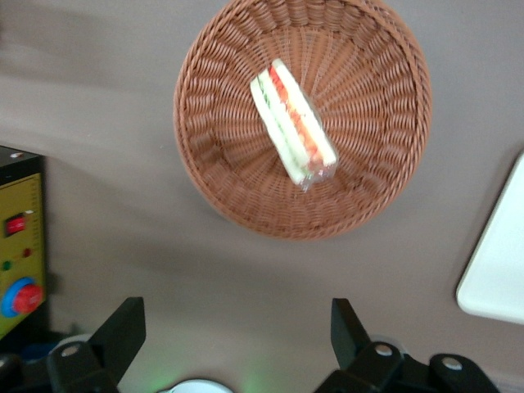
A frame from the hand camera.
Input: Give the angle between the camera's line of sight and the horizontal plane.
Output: 71°
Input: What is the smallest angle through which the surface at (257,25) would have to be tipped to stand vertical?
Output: 30°
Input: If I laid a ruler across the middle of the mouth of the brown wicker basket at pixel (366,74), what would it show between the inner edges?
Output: 274 mm
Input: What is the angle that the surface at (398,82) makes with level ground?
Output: 62°
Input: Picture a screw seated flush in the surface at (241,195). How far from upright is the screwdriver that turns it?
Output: 52°
